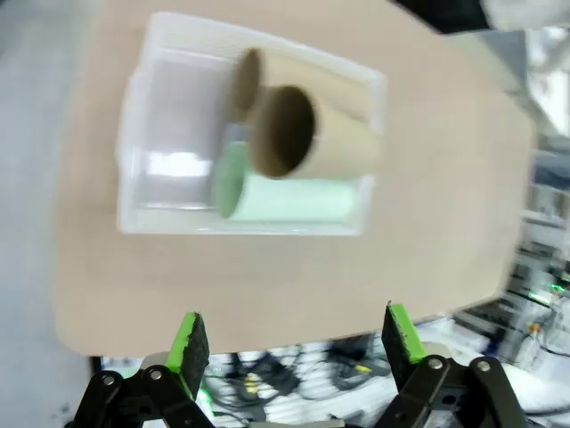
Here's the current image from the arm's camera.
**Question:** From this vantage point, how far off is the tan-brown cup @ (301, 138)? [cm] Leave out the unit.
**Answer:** 33.1

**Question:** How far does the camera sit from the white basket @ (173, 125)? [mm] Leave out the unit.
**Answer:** 346

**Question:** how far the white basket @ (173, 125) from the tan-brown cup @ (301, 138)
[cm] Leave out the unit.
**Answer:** 14.9

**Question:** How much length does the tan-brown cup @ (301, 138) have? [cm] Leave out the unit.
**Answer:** 12.5

